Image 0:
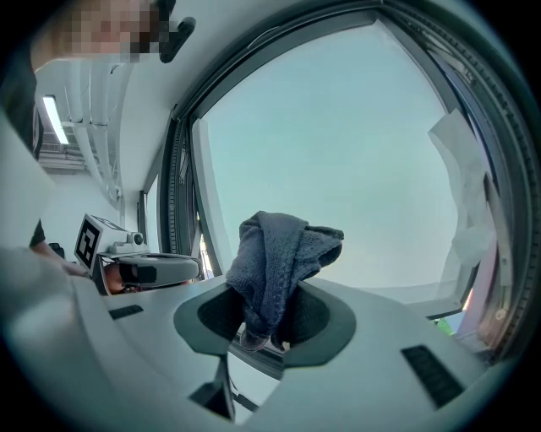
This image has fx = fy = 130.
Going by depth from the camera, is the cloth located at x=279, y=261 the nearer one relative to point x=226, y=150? yes
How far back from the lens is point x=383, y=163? 0.189 m
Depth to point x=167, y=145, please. 0.396 m
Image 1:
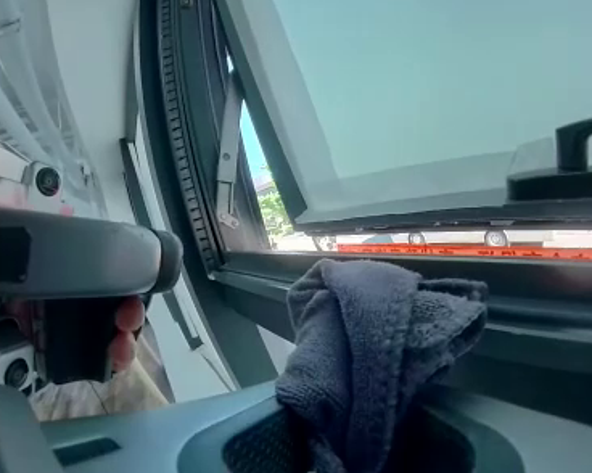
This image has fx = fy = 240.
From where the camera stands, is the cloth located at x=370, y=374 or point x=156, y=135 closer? the cloth located at x=370, y=374
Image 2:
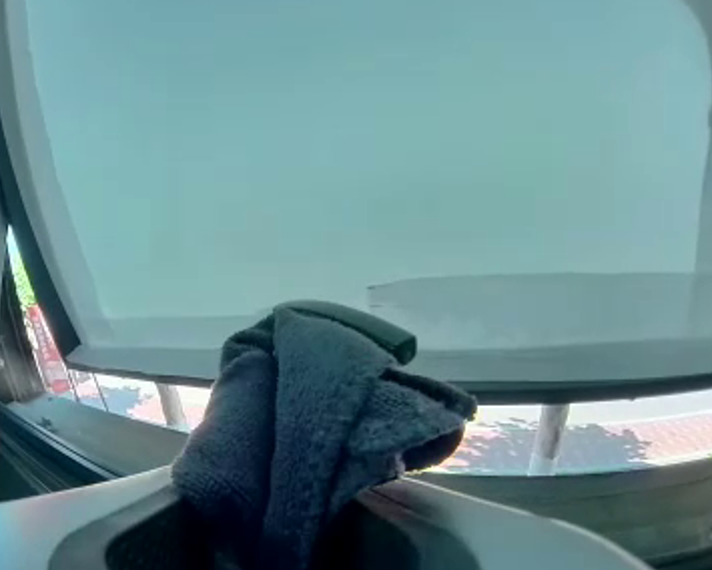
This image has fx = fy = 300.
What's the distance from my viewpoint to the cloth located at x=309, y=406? 0.071 m
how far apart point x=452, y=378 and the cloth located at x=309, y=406 0.173 m
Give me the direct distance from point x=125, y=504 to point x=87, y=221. 0.387 m
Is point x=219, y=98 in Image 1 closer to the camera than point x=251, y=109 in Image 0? no
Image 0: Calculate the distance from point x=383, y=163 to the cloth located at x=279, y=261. 0.275 m
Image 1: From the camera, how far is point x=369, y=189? 0.335 m
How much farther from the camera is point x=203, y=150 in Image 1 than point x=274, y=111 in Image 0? 0.069 m
